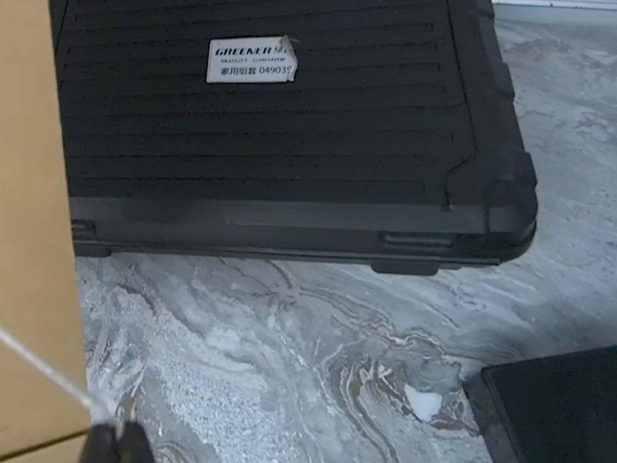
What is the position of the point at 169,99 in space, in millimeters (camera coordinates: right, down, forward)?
(-105, -95, 404)

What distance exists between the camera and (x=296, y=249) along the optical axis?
39.8cm

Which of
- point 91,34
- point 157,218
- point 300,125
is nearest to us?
point 157,218

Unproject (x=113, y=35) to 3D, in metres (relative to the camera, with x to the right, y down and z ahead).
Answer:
(-0.162, -0.156, 0.425)

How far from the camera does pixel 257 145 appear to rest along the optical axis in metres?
0.392

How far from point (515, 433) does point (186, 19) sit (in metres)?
0.340

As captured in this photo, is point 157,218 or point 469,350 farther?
point 469,350

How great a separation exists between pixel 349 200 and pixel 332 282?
8.1 centimetres

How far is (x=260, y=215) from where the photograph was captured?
376 millimetres

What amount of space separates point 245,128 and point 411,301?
0.534ft

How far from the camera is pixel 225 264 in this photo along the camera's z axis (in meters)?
0.437

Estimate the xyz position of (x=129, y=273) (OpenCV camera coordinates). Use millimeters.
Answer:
(-143, 34, 427)

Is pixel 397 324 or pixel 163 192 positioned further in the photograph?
pixel 397 324

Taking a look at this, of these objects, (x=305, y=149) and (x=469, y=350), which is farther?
(x=469, y=350)

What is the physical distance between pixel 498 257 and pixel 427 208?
5.8cm

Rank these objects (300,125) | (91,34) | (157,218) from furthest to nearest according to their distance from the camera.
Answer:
1. (91,34)
2. (300,125)
3. (157,218)

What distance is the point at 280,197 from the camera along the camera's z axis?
37.6cm

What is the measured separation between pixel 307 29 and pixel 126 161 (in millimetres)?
172

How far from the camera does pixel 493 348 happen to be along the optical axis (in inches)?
16.87

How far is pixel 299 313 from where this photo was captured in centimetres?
42.7

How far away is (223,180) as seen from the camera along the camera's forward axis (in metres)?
0.382

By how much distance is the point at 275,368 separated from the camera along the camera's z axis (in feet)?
1.346

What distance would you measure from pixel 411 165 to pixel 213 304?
0.168 meters
